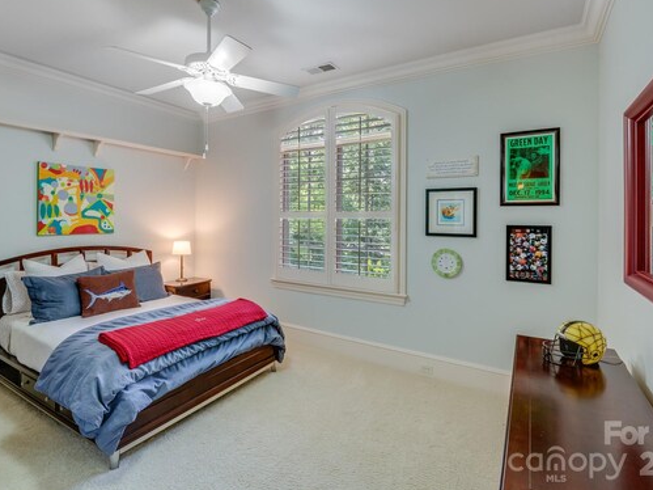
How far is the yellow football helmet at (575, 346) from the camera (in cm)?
169.4
